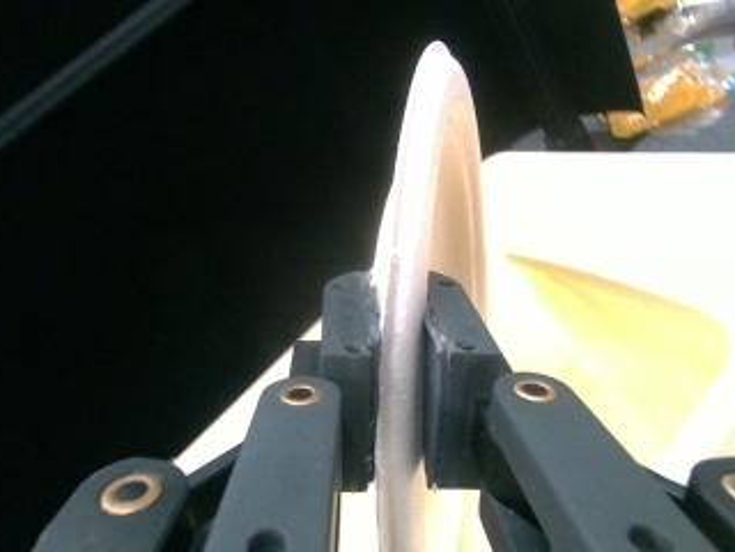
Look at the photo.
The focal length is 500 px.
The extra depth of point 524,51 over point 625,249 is 100.8 centimeters.
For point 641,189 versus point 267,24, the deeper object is point 267,24.
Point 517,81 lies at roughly 146.7 centimeters from the camera.
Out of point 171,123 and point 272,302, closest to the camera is point 171,123.
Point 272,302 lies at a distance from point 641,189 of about 96.5 centimeters.
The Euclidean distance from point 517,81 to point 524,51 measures 8.7 centimeters.
